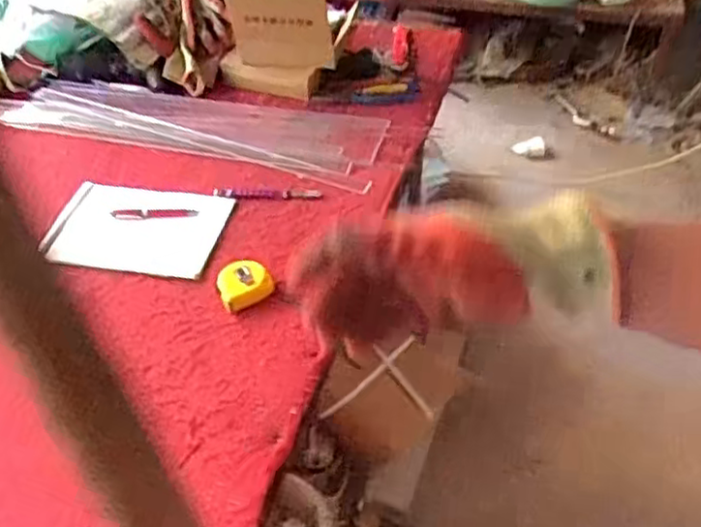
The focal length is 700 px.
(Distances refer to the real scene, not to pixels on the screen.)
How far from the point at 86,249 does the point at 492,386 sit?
1009 millimetres

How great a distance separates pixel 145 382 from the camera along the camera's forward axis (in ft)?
2.888

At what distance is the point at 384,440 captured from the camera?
164.3 centimetres

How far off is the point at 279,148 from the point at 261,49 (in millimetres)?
268

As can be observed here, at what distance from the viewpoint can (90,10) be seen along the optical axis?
1.408 meters

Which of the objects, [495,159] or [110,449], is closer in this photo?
[110,449]

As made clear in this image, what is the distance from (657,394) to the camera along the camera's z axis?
172.7 centimetres

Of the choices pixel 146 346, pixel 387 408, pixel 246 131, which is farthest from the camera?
pixel 387 408

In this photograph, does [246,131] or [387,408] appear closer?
[246,131]

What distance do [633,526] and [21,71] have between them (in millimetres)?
1738

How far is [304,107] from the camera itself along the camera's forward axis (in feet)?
4.422

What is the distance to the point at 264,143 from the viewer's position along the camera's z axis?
1.263 metres

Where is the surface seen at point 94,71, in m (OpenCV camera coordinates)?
(-0.530, -0.397, 1.455)

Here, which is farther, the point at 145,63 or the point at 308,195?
the point at 145,63

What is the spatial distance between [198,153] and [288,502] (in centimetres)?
66.7

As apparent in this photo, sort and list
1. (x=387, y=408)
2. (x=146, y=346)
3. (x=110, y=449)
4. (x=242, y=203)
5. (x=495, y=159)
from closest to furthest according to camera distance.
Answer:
(x=110, y=449)
(x=146, y=346)
(x=242, y=203)
(x=387, y=408)
(x=495, y=159)

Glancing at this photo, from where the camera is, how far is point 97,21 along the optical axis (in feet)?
4.622

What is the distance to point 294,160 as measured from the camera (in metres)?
1.235

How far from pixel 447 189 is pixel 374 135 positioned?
1166 millimetres

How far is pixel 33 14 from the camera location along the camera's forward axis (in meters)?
1.407

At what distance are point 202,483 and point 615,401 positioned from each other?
1255 millimetres

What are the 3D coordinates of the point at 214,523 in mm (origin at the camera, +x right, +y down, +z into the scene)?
(-141, 270, 730)

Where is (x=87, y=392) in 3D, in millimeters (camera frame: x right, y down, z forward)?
(-129, 64, 346)
